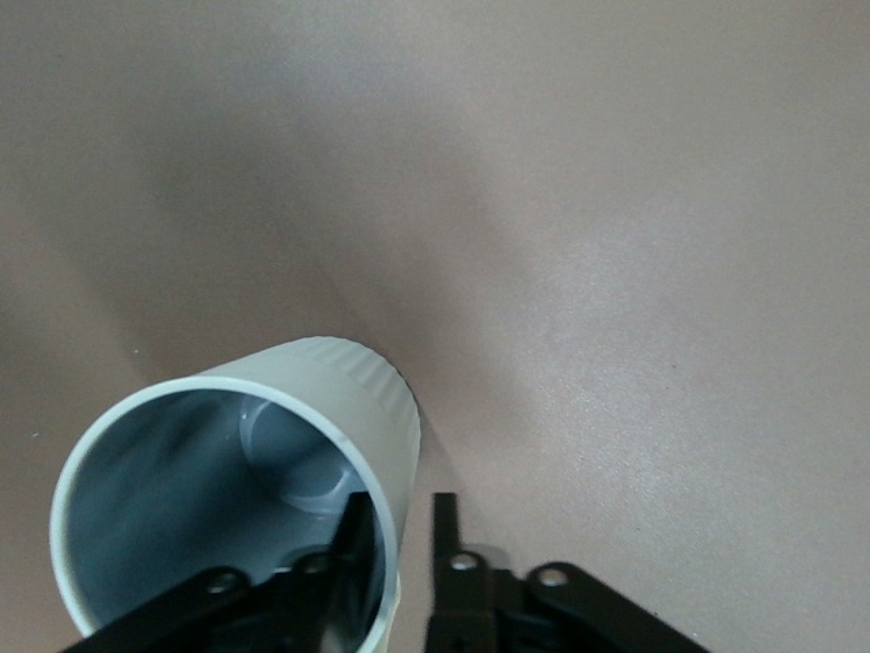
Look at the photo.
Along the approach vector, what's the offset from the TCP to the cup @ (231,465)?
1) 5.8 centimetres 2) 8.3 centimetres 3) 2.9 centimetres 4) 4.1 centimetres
4)
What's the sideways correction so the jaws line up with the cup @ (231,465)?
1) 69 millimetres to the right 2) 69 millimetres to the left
2)
